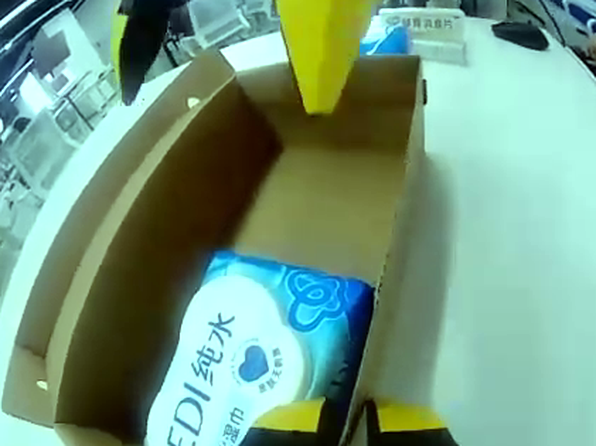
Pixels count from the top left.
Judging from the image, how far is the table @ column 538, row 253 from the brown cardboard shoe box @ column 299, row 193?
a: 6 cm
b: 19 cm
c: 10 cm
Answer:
b
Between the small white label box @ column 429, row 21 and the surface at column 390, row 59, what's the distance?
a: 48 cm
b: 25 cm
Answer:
b
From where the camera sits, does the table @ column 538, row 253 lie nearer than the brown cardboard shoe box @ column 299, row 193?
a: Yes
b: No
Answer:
a
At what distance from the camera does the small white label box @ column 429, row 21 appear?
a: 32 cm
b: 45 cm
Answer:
a
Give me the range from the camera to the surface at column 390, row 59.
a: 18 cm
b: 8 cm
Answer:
a
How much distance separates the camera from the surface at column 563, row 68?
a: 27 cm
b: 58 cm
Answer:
a
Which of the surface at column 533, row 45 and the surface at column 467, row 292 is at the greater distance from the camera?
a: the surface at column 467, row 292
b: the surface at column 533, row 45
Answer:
b
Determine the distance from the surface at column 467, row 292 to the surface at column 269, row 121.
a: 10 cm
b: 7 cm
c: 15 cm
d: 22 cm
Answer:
d
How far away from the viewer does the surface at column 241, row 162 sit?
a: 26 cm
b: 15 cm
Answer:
a
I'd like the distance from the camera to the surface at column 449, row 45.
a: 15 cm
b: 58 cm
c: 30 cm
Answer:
c
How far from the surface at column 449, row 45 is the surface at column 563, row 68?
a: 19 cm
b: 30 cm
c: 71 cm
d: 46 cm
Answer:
a
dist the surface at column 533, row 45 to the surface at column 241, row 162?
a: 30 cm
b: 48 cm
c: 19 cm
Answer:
b
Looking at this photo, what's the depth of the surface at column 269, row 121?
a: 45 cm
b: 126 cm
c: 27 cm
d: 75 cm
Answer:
c
